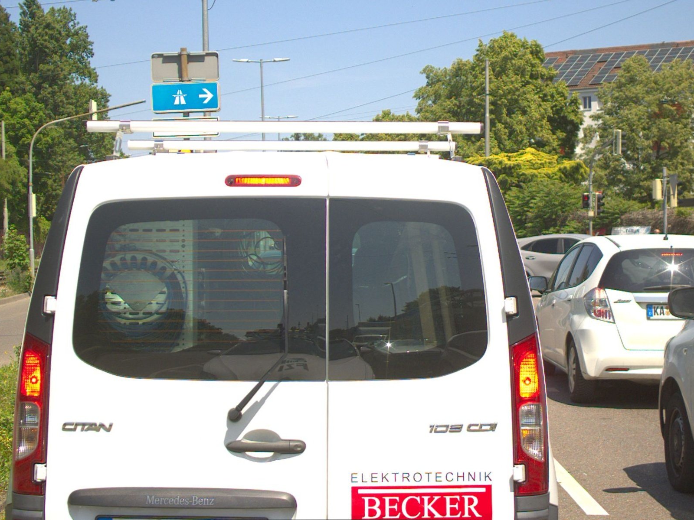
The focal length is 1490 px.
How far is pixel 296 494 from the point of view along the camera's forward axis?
440 cm

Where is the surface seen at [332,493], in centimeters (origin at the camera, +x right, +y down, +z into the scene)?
(-4, 68, 436)

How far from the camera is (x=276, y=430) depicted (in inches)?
172

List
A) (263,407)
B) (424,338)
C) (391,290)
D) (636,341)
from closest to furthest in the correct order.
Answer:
(263,407)
(424,338)
(391,290)
(636,341)

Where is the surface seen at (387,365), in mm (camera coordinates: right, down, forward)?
(119, 308, 4391)

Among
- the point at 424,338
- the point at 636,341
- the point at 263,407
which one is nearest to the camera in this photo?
the point at 263,407

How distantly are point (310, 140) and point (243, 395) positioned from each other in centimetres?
82

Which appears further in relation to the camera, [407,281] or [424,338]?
[407,281]

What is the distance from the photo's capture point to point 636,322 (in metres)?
12.8

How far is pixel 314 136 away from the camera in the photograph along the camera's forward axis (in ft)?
15.2

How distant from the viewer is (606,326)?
12.9 m

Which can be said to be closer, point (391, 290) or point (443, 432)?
point (443, 432)

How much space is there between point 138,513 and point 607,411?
8948mm

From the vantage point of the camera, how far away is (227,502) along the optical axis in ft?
14.3

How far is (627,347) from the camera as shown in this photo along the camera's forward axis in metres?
12.8

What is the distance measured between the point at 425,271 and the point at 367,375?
0.51m

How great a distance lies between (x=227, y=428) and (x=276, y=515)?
29 centimetres

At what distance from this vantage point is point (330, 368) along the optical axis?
4.35m

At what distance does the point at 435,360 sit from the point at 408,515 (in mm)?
534

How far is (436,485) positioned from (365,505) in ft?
0.72

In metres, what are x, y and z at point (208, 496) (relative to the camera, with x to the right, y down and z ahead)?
(-0.41, 0.69, 4.36)

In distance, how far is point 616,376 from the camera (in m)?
12.8
